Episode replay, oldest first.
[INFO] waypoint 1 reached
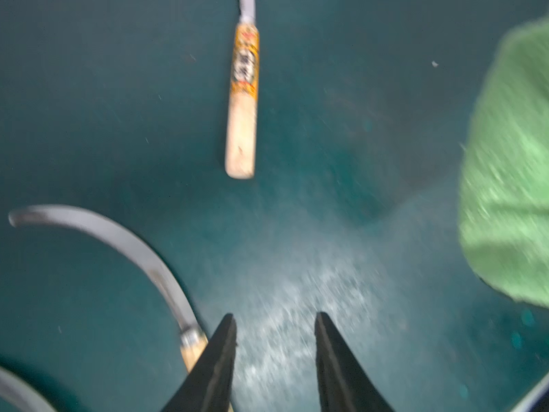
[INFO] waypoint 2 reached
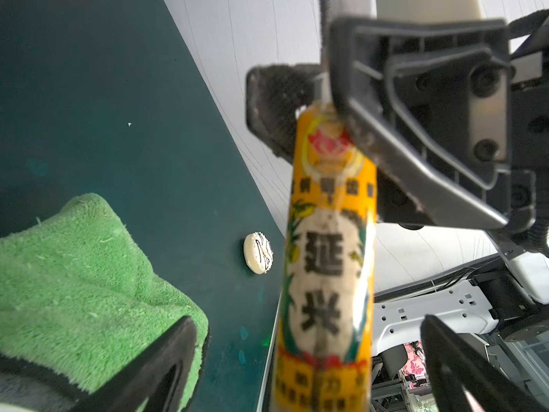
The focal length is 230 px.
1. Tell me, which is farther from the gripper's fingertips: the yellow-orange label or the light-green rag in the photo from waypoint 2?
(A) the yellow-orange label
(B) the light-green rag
B
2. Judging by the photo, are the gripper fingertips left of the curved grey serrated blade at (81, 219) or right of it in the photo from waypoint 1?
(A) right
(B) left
A
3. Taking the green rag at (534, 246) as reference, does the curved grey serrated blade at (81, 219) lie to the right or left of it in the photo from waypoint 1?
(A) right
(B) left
B
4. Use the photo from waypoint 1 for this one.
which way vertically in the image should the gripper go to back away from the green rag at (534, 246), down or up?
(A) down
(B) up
A
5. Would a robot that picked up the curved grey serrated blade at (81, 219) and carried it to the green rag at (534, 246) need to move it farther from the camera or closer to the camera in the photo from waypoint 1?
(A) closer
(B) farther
A
